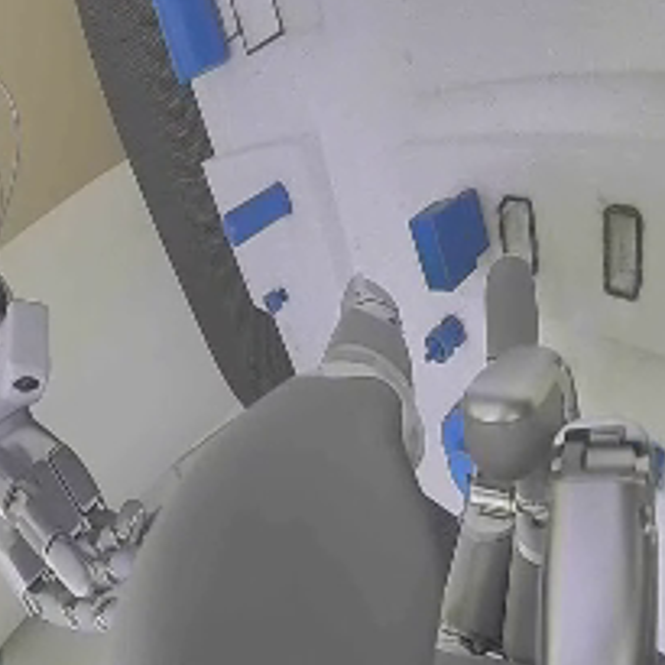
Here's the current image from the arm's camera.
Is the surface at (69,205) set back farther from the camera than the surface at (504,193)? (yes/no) Yes
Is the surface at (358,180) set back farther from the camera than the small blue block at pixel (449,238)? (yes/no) Yes
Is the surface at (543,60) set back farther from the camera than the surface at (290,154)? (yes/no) No
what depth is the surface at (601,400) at About 13.9 centimeters
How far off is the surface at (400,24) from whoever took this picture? About 13.7 centimeters
